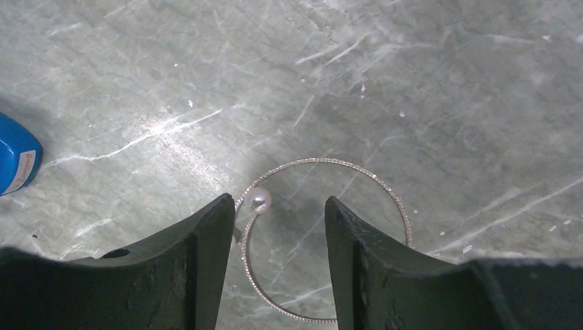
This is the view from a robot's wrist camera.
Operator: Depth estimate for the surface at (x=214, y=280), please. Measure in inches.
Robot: about 4 in
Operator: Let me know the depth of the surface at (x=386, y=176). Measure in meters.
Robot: about 0.18 m
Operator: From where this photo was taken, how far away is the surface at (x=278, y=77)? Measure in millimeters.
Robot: about 164 mm
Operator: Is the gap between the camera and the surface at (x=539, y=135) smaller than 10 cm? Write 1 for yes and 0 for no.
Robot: 0
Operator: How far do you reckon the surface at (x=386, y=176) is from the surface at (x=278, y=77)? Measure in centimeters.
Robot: about 8 cm
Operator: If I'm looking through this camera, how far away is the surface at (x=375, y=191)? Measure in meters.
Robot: about 0.18 m
